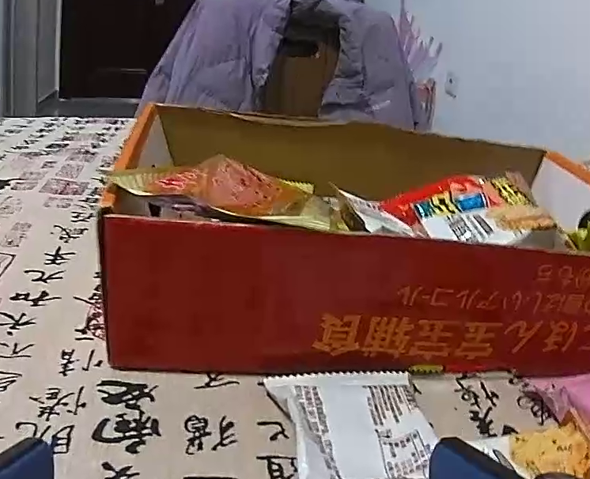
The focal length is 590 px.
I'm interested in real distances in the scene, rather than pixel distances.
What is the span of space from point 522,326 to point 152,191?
0.172 meters

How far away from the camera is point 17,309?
0.874 feet

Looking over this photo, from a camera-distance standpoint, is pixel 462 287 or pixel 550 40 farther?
pixel 550 40

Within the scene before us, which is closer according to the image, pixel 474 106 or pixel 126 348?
pixel 126 348

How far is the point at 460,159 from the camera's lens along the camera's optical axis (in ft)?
1.501

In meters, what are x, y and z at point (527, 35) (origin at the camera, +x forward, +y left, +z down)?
(1.500, -0.653, -0.579)

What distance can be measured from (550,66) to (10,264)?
4.762 feet

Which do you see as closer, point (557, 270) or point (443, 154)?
point (557, 270)

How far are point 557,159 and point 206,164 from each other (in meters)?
0.303

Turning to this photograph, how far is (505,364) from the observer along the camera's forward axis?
26.4cm

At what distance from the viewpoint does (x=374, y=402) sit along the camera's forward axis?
21.7 centimetres

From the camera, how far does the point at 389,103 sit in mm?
1252

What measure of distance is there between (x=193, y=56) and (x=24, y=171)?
786 millimetres

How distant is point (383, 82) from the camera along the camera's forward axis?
1245mm

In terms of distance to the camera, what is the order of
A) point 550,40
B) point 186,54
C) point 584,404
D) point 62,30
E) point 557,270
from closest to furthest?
point 584,404
point 557,270
point 186,54
point 550,40
point 62,30

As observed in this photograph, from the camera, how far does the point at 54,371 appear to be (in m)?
0.226

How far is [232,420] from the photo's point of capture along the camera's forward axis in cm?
21.7

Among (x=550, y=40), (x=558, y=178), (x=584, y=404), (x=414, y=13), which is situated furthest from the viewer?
(x=414, y=13)

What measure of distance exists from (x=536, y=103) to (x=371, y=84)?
1.758ft

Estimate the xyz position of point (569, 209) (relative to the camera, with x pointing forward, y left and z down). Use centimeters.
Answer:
(42.4, -21.2, -2.7)

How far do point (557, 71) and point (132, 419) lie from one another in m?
1.464

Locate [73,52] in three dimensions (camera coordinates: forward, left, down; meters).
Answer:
(4.358, 1.734, -1.539)

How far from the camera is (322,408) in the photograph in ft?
0.692
